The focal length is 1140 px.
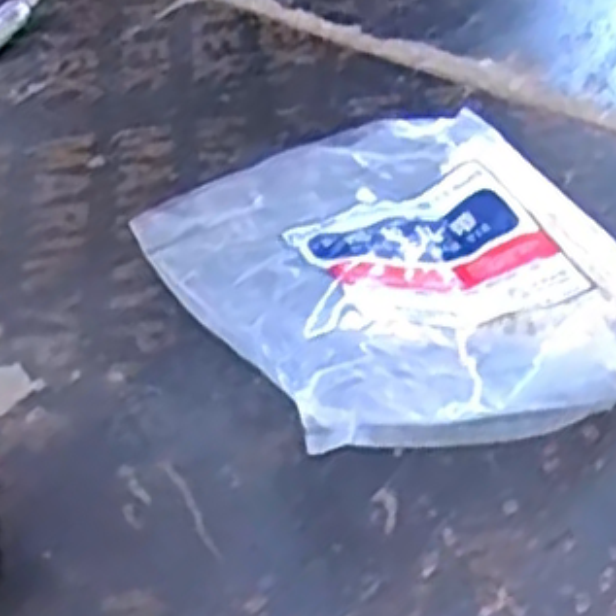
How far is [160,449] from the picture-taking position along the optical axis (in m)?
0.500

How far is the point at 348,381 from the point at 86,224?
244 millimetres

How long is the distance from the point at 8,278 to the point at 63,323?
49 millimetres

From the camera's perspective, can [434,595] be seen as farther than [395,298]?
No

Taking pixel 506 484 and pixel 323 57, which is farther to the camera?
pixel 323 57

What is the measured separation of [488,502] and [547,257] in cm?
13.1

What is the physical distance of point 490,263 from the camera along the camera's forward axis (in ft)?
1.756

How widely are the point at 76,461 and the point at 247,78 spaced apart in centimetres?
31.1

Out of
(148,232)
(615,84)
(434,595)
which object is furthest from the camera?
(615,84)

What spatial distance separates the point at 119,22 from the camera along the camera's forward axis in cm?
78.4

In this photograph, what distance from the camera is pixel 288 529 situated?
46.4cm

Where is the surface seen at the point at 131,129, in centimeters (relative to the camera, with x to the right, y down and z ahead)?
(-10.4, -10.6, 68.4)

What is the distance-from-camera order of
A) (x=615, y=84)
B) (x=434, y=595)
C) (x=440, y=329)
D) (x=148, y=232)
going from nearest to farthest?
(x=434, y=595) → (x=440, y=329) → (x=148, y=232) → (x=615, y=84)

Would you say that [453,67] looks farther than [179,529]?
Yes

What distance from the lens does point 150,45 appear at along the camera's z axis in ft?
2.485

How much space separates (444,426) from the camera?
0.431 meters

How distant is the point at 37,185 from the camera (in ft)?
2.137

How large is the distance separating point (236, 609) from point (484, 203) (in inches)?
9.42

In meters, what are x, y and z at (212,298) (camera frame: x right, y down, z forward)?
(-0.044, -0.005, 0.542)

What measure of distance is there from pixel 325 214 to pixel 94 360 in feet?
0.449

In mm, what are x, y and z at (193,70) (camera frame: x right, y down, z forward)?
(-73, -151, 729)

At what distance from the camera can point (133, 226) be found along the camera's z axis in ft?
2.020

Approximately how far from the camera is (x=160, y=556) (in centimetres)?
46.0
